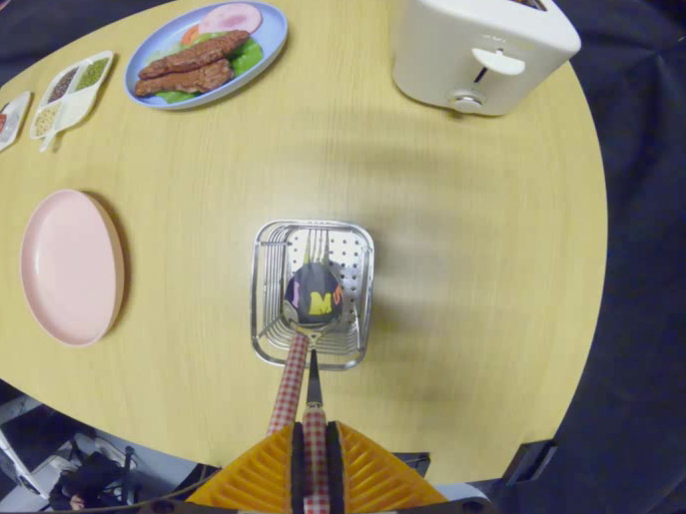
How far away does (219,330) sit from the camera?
0.31 metres

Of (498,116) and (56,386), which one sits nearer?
(498,116)

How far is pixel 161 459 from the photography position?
128.4 cm

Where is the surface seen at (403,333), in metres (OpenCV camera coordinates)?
(0.059, 0.083, 0.296)

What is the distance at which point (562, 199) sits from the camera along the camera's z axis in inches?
11.23

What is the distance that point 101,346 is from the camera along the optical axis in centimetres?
30.5

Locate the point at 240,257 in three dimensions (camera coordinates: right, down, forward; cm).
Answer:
(-9.9, 0.0, 30.1)

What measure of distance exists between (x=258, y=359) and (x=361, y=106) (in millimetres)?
314

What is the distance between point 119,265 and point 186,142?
168mm

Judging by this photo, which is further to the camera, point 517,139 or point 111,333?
point 111,333

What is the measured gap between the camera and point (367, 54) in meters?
0.28

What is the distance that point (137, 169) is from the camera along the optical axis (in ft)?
0.97

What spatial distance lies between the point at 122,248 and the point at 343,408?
0.32 meters

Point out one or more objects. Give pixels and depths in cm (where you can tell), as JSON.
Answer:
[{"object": "divided white tray", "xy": [71, 94]}, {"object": "wire cutlery holder", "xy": [263, 273]}, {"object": "spoon", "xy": [312, 293], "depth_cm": 18.8}, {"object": "pink plate", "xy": [71, 266], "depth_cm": 29.6}, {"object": "white toaster", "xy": [475, 42]}, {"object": "wooden table", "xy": [450, 301], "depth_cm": 29.4}]

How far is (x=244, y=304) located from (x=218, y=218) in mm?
103

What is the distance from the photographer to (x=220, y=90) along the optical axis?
0.844ft

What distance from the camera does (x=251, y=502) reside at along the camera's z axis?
0.06 metres
